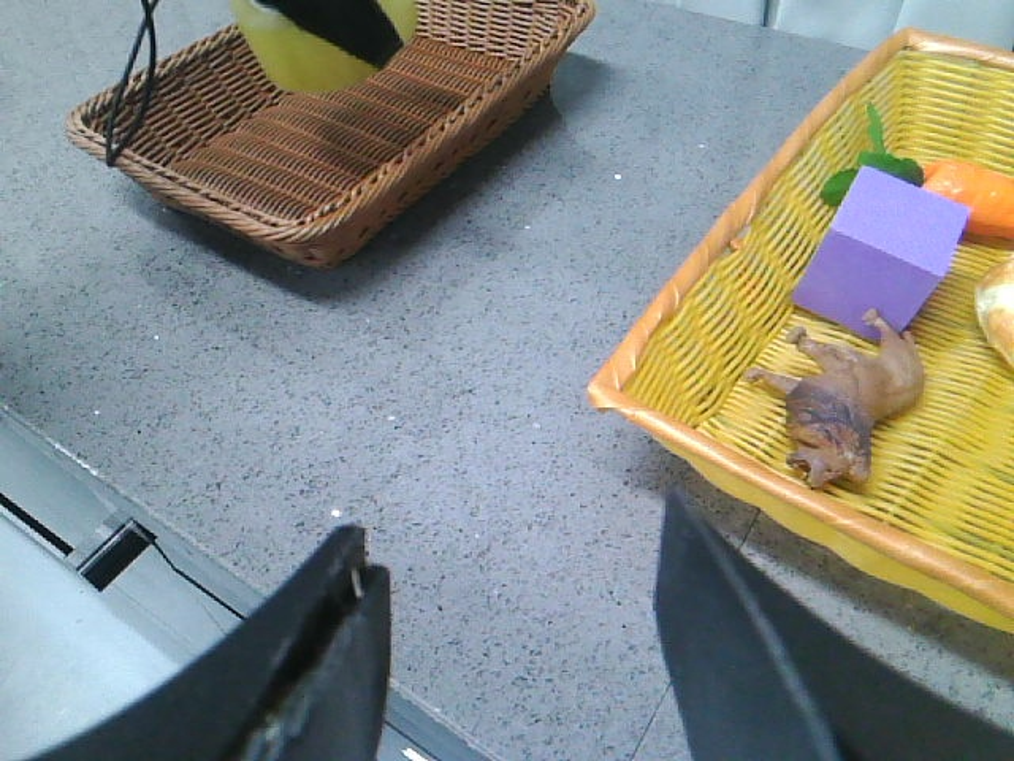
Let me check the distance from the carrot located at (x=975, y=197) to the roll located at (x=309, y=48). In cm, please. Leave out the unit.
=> 39.7
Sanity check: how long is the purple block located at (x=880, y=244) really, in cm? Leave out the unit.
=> 8.2
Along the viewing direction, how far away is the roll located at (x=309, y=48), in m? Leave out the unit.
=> 0.464
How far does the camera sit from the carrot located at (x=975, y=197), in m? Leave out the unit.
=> 0.453
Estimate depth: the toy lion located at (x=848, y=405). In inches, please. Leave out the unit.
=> 14.3
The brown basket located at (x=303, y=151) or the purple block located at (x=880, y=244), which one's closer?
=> purple block
